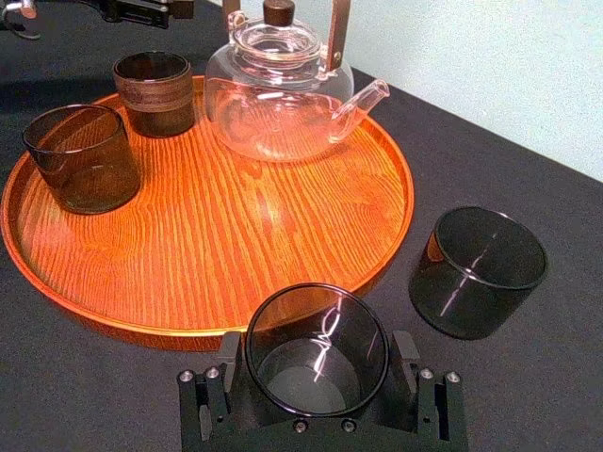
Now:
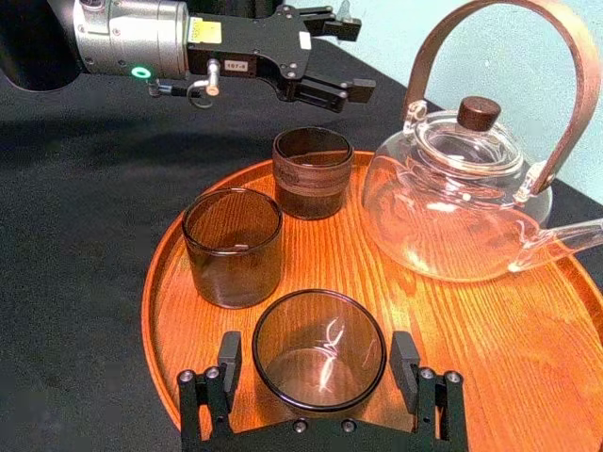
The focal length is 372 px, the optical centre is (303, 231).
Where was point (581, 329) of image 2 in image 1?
[389, 177]
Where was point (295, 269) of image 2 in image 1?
[154, 176]
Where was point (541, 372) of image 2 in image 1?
[357, 209]
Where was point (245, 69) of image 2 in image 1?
out of view
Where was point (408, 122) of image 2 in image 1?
[231, 33]
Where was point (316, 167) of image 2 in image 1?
[156, 81]
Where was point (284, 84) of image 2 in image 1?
[105, 5]
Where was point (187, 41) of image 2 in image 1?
out of view
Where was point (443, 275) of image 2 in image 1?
[283, 158]
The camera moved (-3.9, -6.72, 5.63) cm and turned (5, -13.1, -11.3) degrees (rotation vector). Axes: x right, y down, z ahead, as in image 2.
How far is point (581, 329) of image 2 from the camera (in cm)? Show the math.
Match in image 1: (389, 177)
Lens distortion: small
Without the rotation = (389, 177) rotated by (-5, 13.1, 11.3) degrees = (491, 235)
Parallax in y = 235 - 329 = -94 px
Pixels from centre = 235 - 231 = 4 px
Depth = (focal length · move down - pixels from centre · move ahead) / parallax = (372 · (-6.72) - 4 · 5.63) / (-94) = (-2499.84 - 22.52) / (-94) = -2522.36 / (-94) = 26.8 cm
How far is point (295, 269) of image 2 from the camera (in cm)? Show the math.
Match in image 1: (154, 176)
Lens distortion: small
Without the rotation = (154, 176) rotated by (-5, 13.1, 11.3) degrees = (256, 193)
Parallax in y = 193 - 269 = -76 px
Pixels from centre = 193 - 231 = -38 px
Depth = (focal length · move down - pixels from centre · move ahead) / parallax = (372 · (-6.72) - (-38) · 5.63) / (-76) = (-2499.84 - (-213.94)) / (-76) = -2285.9 / (-76) = 30.1 cm
